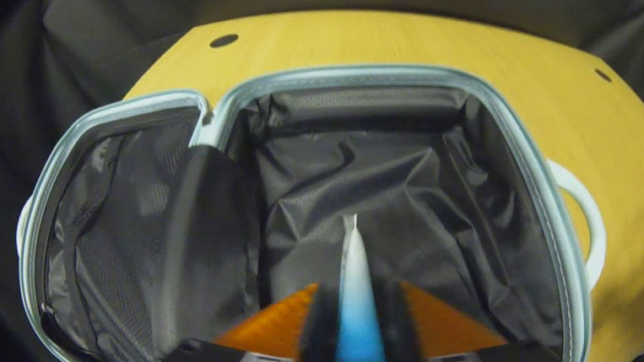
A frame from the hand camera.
less depth (the surface at column 462, row 328 vs the surface at column 294, row 266):
the surface at column 462, row 328
the surface at column 321, row 163 vs the surface at column 522, row 146 farther:
the surface at column 321, row 163
farther object (the surface at column 495, row 252 | the surface at column 541, row 214):
the surface at column 495, row 252
the surface at column 485, row 113 camera distance:
0.185 m
